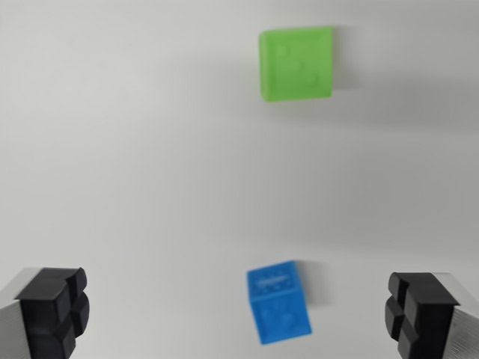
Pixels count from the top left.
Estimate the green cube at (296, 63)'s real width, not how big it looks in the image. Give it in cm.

about 5.7 cm

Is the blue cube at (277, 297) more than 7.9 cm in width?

no

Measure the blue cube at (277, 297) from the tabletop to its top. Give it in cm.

about 5.8 cm

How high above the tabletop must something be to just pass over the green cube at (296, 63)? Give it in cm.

about 5.0 cm

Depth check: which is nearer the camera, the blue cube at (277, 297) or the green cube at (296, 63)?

the green cube

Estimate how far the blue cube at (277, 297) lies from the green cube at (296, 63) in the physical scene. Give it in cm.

about 21.4 cm

